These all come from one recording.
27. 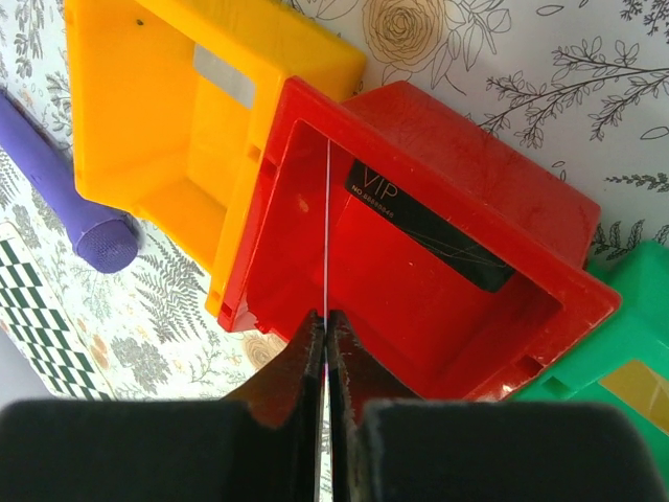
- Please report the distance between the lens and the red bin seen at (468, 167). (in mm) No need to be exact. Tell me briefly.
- 161 millimeters.
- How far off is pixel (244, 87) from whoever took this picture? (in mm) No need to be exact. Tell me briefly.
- Approximately 244 millimeters.
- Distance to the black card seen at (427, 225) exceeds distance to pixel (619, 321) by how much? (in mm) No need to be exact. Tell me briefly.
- Something like 87 millimeters.
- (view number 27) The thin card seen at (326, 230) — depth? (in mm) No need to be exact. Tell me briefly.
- 235 millimeters or so.
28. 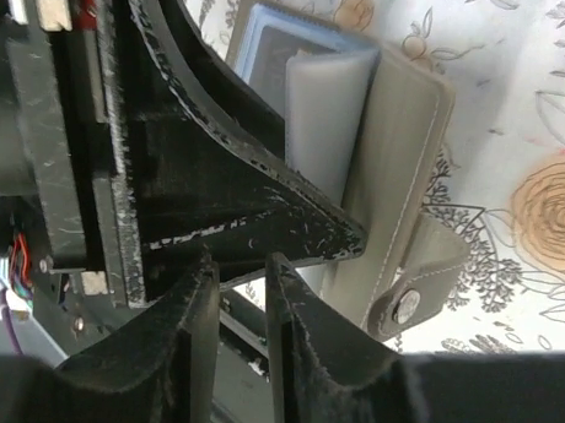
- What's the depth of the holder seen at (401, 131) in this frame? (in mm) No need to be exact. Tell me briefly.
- It's roughly 165 millimeters from the lens.
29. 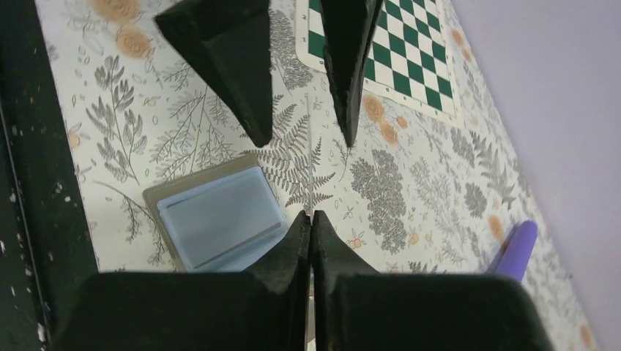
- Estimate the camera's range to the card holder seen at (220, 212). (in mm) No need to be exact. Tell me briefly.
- About 263 millimeters from the camera.
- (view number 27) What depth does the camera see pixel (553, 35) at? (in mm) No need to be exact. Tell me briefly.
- Pixel (553, 35) sits about 168 millimeters away.
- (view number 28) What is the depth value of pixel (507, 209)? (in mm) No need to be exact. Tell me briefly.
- 199 millimeters, roughly.
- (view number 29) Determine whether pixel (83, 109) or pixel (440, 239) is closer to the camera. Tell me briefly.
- That's pixel (83, 109).
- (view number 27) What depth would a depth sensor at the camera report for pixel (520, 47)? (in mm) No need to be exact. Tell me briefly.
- Pixel (520, 47) sits about 176 millimeters away.
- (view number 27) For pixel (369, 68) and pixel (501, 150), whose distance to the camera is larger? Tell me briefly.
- I'd go with pixel (369, 68).
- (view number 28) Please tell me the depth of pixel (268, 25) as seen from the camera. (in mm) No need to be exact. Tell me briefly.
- Roughly 238 millimeters from the viewpoint.
